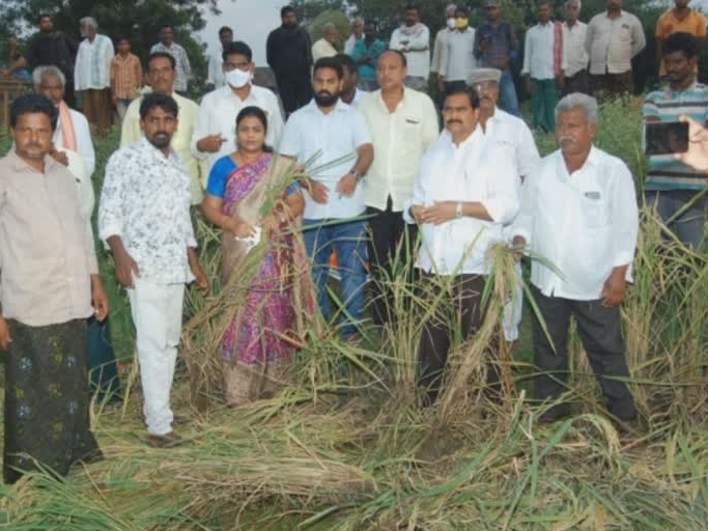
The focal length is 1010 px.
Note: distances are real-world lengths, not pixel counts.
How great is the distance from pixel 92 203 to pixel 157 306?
79cm

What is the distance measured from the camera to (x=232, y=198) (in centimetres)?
459

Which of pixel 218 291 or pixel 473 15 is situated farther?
pixel 473 15

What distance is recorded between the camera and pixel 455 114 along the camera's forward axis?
14.3 ft

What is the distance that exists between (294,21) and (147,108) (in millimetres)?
7201

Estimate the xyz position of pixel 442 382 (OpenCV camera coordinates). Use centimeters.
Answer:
(36, 48, 414)

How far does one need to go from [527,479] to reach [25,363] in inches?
72.9

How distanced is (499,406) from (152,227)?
1575 millimetres

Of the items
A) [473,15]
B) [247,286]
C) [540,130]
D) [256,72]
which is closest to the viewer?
[247,286]

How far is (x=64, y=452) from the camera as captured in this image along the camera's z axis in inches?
151

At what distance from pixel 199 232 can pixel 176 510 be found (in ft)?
6.93

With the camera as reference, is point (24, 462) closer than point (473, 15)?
Yes

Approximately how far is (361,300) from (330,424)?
1095mm

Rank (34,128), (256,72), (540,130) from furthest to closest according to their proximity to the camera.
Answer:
(256,72) → (540,130) → (34,128)

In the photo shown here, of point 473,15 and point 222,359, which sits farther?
point 473,15

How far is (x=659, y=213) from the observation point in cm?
511

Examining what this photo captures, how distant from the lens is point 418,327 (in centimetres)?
412

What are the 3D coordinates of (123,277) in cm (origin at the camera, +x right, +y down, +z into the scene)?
(-93, 5, 408)

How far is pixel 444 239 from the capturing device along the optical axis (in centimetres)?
437

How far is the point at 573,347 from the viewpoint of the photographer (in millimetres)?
4515

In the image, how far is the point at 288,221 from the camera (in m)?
4.52

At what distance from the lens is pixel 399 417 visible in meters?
4.05

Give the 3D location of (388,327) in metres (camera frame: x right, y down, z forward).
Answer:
(0.14, 0.26, 4.19)
